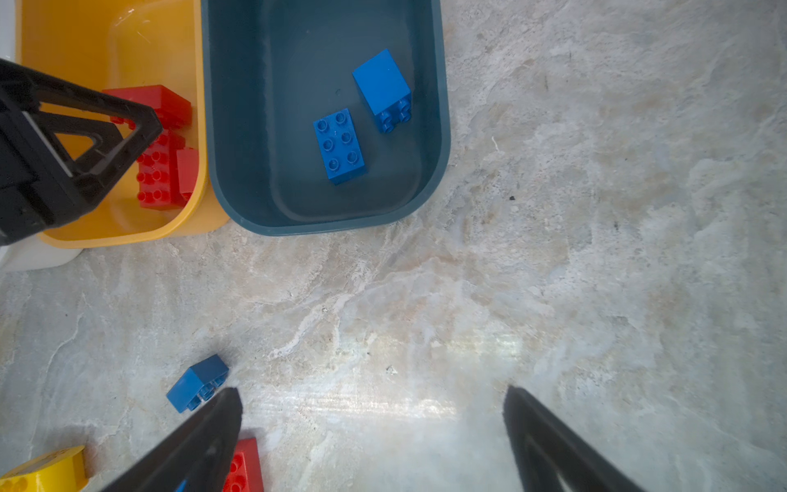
1. If the yellow lego at pixel 53,472 stays put, which way does the blue brick at pixel 381,83 go to reach it, right or left?
Left.
2. If someone slid the yellow lego at pixel 53,472 over to the blue brick at pixel 381,83, would it travel up or down in the frame?
Up.
3. moving the gripper 30 centimetres forward: do the fingertips end up past the blue brick at pixel 381,83? Reply YES or NO.
YES.
